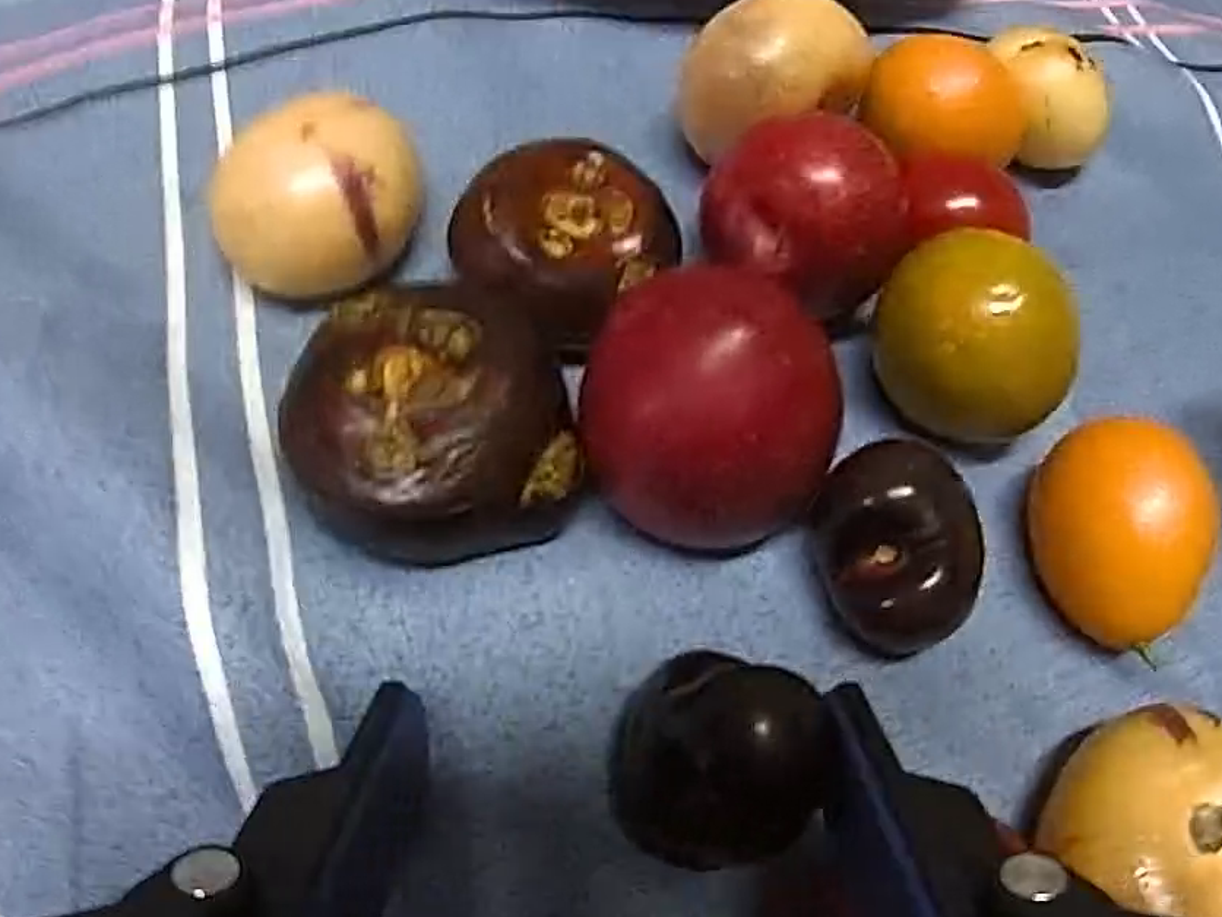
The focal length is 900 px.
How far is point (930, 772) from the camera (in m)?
0.128
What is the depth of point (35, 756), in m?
0.109
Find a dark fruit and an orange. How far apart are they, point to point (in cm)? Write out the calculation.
Dark fruit: at (430, 439), depth ≈ 12.3 cm
Orange: at (1120, 499), depth ≈ 12.8 cm
Offset in the image plane ≈ 10.7 cm
Depth offset = 12.8 - 12.3 = 0.5 cm
Distance = √(offset in the image plane² + depth offset²) = √(10.7² + 0.5²) = 10.7 cm
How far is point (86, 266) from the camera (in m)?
0.153
